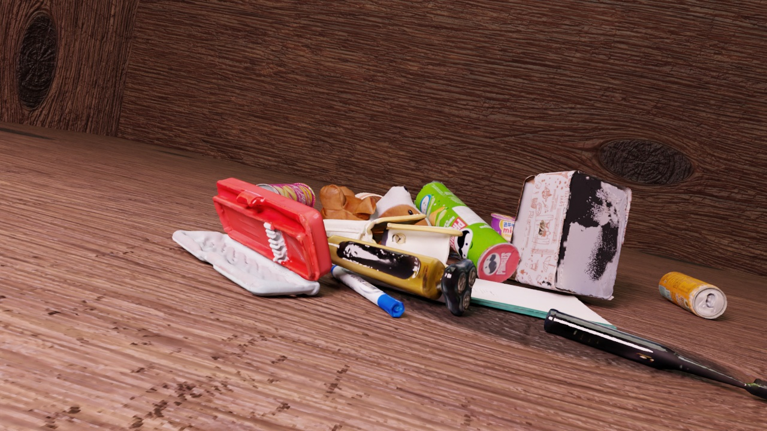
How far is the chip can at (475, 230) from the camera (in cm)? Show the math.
Edge pixels: (418, 193), (511, 275)
Real size parallel to the image plane ≈ 20.3 cm
Size in pixels = √((511 - 418)² + (275 - 193)²) = 124 px
Focal length ≈ 550 px
Distance = focal length × real size / size in pixels = 550 × 20.3 / 124 = 90.0 cm
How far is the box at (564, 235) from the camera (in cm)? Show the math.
Edge pixels: (580, 171), (556, 290)
Real size parallel to the image plane ≈ 19.2 cm
Size in pixels = √((580 - 556)² + (290 - 171)²) = 121 px
Distance = focal length × real size / size in pixels = 550 × 19.2 / 121 = 87.3 cm
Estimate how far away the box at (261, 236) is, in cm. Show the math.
Edge pixels: (212, 197), (331, 268)
Real size parallel to the image plane ≈ 14.6 cm
Size in pixels = √((331 - 212)² + (268 - 197)²) = 139 px
Distance = focal length × real size / size in pixels = 550 × 14.6 / 139 = 57.8 cm
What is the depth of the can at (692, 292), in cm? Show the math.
Edge pixels: (658, 282), (726, 308)
Real size parallel to the image plane ≈ 13.0 cm
Size in pixels = √((726 - 658)² + (308 - 282)²) = 73 px
Distance = focal length × real size / size in pixels = 550 × 13.0 / 73 = 97.9 cm
